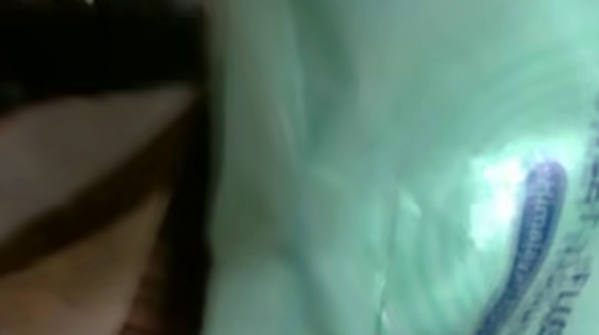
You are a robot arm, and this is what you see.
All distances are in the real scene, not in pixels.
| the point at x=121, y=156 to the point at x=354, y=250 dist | 3.1 cm |
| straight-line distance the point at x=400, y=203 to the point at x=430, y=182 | 0.4 cm |
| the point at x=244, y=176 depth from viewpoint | 7.3 cm |
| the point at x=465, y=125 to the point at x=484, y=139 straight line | 0.3 cm |
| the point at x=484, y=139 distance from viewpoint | 7.4 cm |
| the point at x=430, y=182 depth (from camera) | 7.2 cm |
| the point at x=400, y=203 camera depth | 7.2 cm |
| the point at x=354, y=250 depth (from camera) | 7.1 cm |
